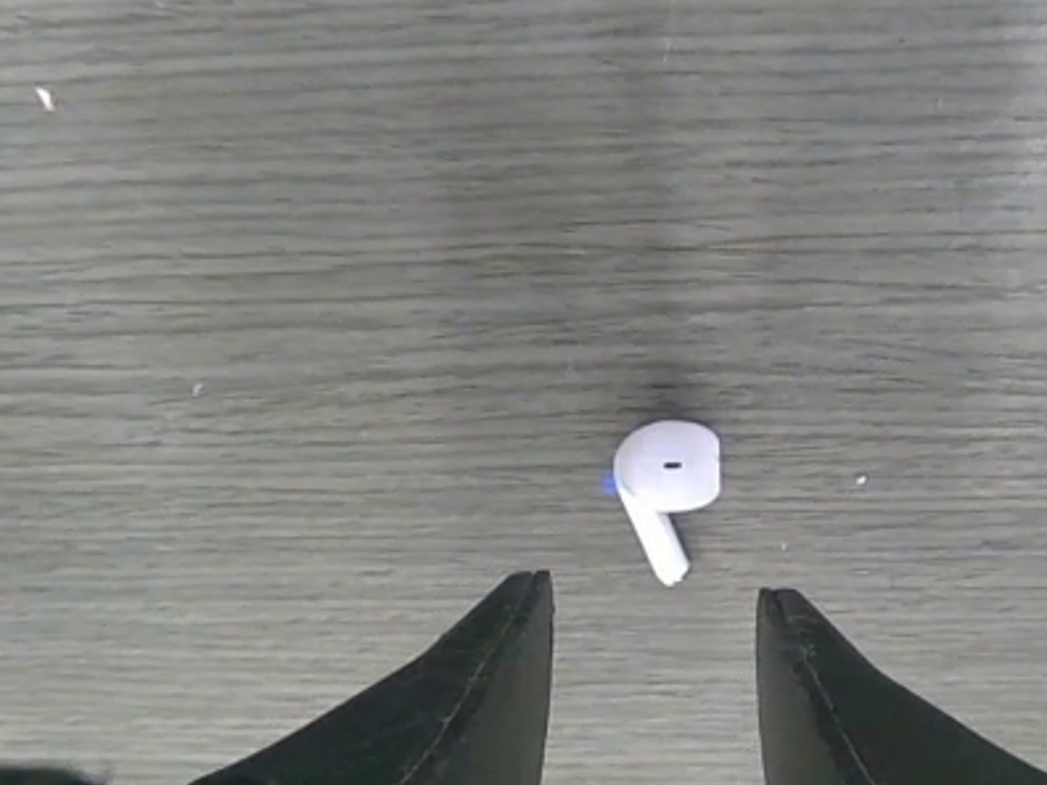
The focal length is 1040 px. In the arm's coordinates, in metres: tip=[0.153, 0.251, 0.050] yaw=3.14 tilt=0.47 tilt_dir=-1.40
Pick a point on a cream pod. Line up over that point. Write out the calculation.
Cream pod: at (670, 461)
Going straight down, the gripper lands at: (671, 521)
Error right in the picture ≈ 0.000 m
Error up in the picture ≈ 0.014 m
Picture right, in the arm's axes = (cos(yaw), sin(yaw)) = (cos(3.14), sin(3.14)) = (-1.000, 0.002)
Picture up, in the arm's axes = (-sin(yaw), cos(yaw)) = (-0.002, -1.000)
Move = error right * picture right + error up * picture up = 0.000 * (-1.000, 0.002) + 0.014 * (-0.002, -1.000) = (0.000, -0.014) m
Goal = tip + move = (0.153, 0.251) + (0.000, -0.014) = (0.153, 0.237) m
Distance to move = sqrt(0.000^2 + (-0.014)^2) = 0.014 m
Lined up before moving (within 0.02 m)? 0.014 < 0.02, so yes
